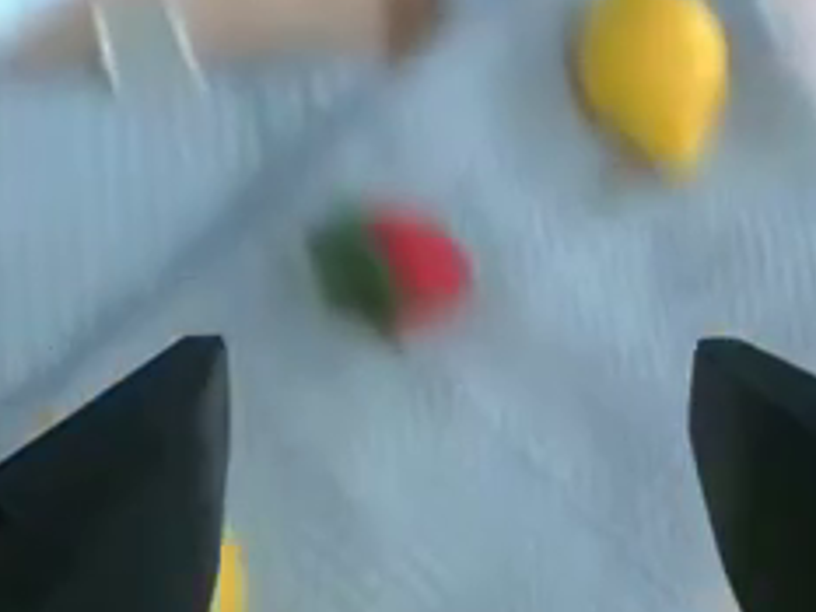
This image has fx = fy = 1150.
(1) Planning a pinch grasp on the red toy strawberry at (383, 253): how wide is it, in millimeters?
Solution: 38 millimeters, roughly.
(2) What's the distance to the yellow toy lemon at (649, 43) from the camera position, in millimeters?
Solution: About 338 millimeters from the camera.
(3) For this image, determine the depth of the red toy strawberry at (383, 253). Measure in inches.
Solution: About 12.1 inches.
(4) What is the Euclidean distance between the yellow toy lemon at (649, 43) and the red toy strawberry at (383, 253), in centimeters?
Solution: approx 10.4 centimeters
